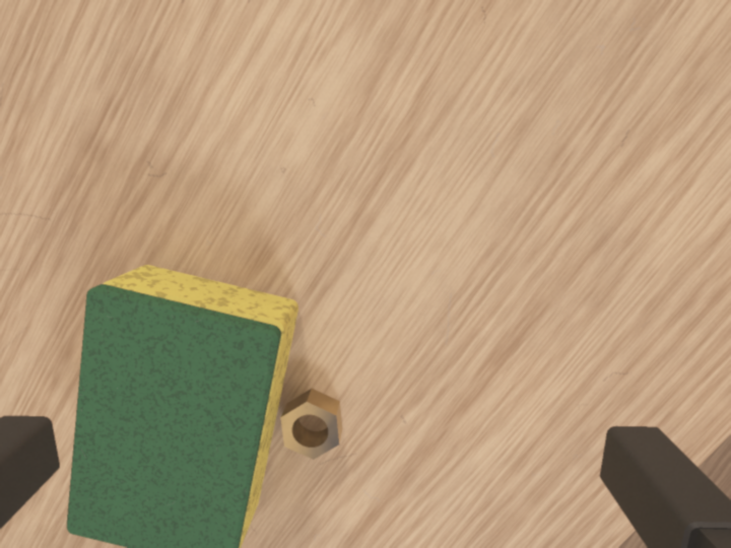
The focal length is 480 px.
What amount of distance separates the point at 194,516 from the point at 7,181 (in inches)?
4.95

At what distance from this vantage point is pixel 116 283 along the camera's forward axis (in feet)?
0.462

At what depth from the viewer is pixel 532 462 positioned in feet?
0.569

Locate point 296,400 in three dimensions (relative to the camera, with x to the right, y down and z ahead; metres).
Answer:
(-0.024, 0.045, 0.169)

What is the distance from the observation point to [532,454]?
0.566 feet

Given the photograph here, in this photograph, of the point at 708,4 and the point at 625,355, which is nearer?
the point at 708,4

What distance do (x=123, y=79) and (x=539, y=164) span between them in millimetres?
132

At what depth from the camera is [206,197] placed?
15.8cm

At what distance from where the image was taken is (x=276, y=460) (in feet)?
0.590

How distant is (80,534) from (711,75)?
23.8 centimetres

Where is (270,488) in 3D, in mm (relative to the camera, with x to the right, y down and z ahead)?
(-36, 82, 183)

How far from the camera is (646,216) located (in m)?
0.150

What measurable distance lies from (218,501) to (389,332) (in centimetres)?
7.5

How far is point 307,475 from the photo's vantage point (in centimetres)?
18.1

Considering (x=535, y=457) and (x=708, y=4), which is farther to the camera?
(x=535, y=457)

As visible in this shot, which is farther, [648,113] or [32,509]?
[32,509]

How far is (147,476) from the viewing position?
0.147 metres
